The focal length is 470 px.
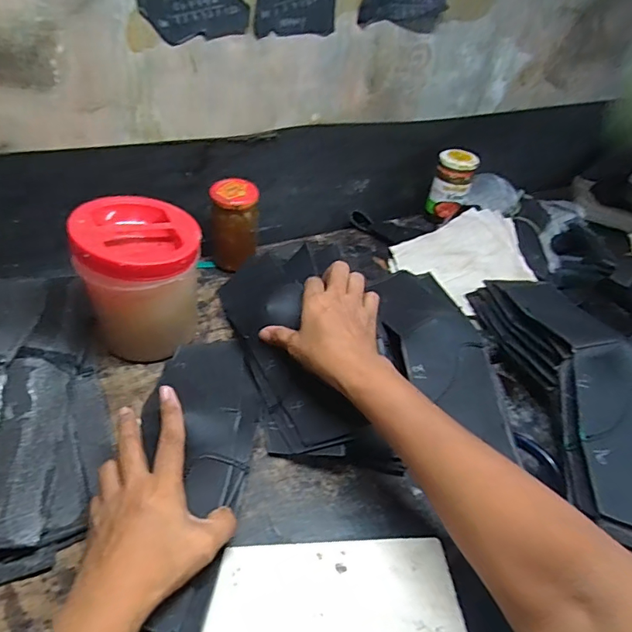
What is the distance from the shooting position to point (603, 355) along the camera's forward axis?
0.45 m

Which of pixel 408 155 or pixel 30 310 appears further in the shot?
pixel 408 155

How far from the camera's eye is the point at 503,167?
855 millimetres

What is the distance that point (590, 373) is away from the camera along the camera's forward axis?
1.453 feet

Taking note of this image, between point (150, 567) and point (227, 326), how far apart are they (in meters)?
0.32

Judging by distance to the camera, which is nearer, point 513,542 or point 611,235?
point 513,542

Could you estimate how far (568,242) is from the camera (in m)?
0.75

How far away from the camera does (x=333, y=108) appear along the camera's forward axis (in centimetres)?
67.9

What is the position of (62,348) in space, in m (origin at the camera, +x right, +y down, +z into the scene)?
(-0.260, 0.034, 0.475)

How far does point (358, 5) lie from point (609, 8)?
0.45 meters

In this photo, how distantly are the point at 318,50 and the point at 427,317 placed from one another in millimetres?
377

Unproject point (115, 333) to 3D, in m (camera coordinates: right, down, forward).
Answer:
(-0.211, 0.018, 0.489)

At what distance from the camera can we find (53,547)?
1.175 ft

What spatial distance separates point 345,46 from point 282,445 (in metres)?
0.51

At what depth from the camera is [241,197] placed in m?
0.60

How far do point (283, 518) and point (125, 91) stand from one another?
493 millimetres

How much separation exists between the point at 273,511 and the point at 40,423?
227mm

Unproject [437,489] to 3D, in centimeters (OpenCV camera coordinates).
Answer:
(8.8, 12.6, 34.5)

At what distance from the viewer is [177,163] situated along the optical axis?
619 millimetres

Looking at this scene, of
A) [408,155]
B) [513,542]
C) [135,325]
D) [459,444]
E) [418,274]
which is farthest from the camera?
[408,155]

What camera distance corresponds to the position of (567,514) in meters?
0.31

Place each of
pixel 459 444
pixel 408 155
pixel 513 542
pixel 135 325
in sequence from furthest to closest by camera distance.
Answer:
pixel 408 155 → pixel 135 325 → pixel 459 444 → pixel 513 542

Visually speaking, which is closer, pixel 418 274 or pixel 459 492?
pixel 459 492
